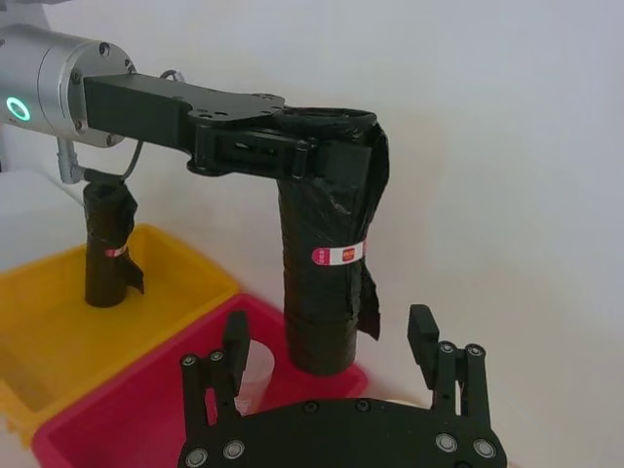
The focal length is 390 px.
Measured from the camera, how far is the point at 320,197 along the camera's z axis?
18.5 centimetres

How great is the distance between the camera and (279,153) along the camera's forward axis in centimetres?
16.7

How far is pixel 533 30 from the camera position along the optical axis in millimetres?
247

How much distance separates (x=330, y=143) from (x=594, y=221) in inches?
8.26

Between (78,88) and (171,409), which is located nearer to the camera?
(78,88)

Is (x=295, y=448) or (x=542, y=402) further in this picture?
(x=542, y=402)

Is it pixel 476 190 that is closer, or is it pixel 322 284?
pixel 322 284

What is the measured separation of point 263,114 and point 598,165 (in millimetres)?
222

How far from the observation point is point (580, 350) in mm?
297

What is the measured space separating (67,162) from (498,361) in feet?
1.204

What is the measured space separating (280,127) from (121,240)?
32.0cm

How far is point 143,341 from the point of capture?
1.459 ft

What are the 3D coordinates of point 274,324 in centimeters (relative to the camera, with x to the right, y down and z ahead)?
(-4.0, 10.3, 44.1)

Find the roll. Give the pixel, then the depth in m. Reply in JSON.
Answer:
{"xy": [327, 264], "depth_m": 0.203}

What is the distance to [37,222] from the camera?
555 millimetres

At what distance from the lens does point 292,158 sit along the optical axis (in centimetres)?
16.7

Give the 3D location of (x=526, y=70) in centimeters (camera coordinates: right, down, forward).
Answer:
(14.5, -11.0, 25.5)

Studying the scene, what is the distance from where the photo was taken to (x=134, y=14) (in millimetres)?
440
